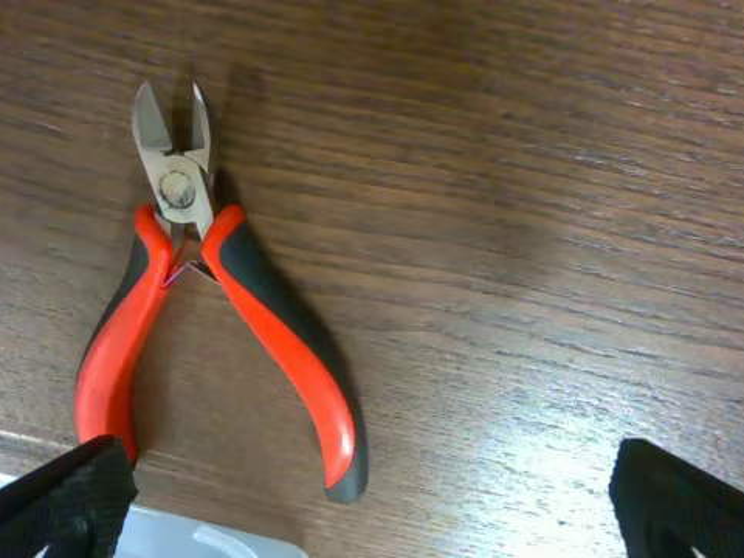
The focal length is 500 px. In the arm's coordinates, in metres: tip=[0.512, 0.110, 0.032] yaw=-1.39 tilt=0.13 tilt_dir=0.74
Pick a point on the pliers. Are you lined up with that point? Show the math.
Pliers: pixel (285, 326)
Going straight down, the gripper lands at: (376, 365)
Gap right in the image ≈ -0.022 m
Gap up in the image ≈ 0.014 m
Image right, in the arm's axes = (cos(yaw), sin(yaw)) = (cos(-1.39), sin(-1.39)) = (0.180, -0.984)
Image up, in the arm's axes = (-sin(yaw), cos(yaw)) = (0.984, 0.180)
Move = gap right × image right + gap up × image up = -0.022 × (0.180, -0.984) + 0.014 × (0.984, 0.180) = (0.010, 0.024) m
Goal = tip + move = (0.512, 0.110) + (0.010, 0.024) = (0.522, 0.134) m
Distance to move = √(0.010² + 0.024²) = 0.026 m
Lined up (within 0.02 m)? 0.026 ≥ 0.02, so no
